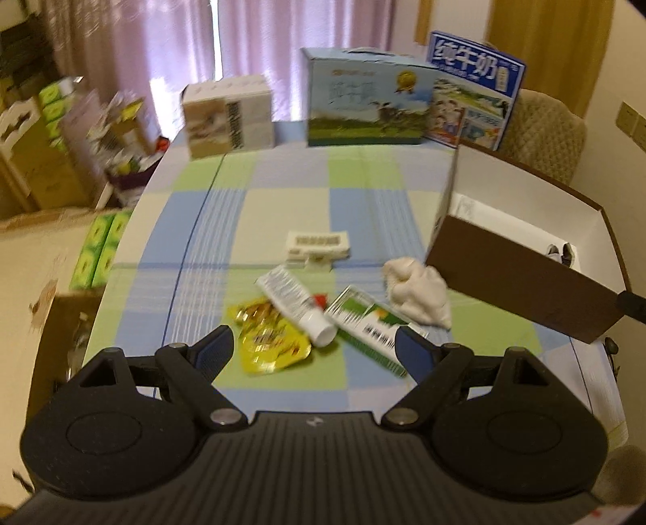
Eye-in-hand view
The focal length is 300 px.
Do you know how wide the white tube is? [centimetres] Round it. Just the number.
4
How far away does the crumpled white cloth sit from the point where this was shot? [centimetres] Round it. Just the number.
33
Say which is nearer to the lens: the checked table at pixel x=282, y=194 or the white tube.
white tube
